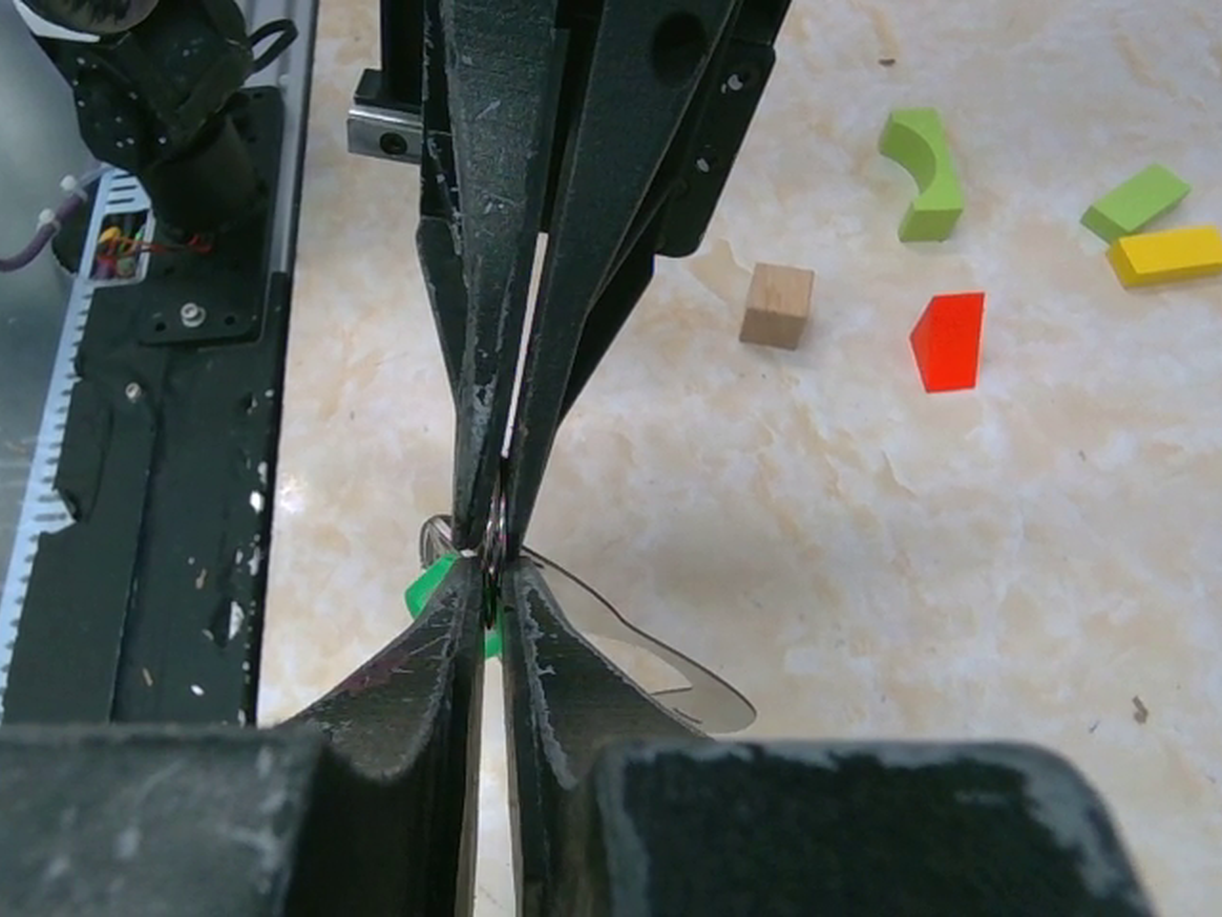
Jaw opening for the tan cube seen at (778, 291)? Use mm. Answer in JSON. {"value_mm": 30}
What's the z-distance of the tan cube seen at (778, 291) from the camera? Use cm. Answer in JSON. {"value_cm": 41.5}
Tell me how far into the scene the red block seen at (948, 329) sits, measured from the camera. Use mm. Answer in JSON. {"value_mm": 404}
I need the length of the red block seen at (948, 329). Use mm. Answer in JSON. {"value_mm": 48}
